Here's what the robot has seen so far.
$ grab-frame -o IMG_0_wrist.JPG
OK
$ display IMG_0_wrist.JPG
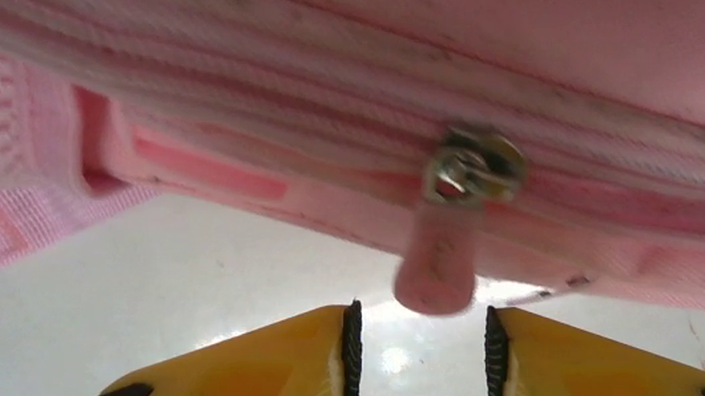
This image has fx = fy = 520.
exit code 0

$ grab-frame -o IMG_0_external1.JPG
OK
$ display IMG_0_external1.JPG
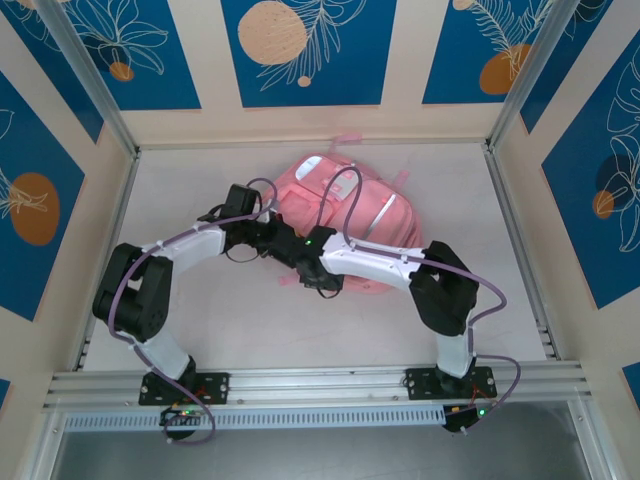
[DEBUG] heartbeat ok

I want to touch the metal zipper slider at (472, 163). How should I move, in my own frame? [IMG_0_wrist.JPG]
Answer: right 10mm, up 20mm, forward 28mm
